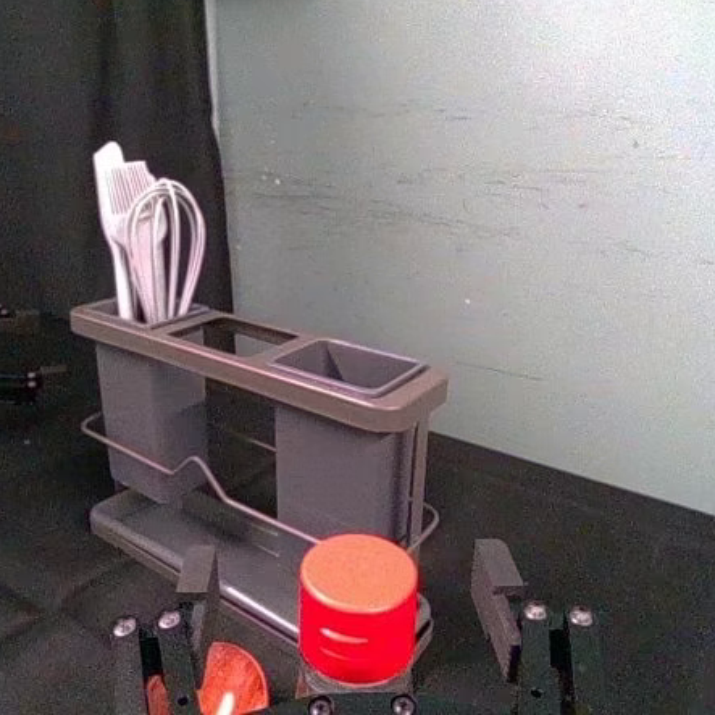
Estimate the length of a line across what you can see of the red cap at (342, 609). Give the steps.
Physical size ≈ 2.7 cm
Endpoints: (301, 609), (415, 609)
Size in the image = 415 - 301 = 114 px
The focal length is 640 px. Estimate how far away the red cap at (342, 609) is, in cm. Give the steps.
Depth = focal length · physical size / size in the image = 640 · 2.7 / 114 = 15.2 cm
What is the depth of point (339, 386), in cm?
28.1
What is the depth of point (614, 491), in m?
0.485
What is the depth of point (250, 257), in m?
1.050
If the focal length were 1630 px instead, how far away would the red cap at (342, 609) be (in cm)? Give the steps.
Depth = focal length · physical size / size in the image = 1630 · 2.7 / 114 = 38.6 cm
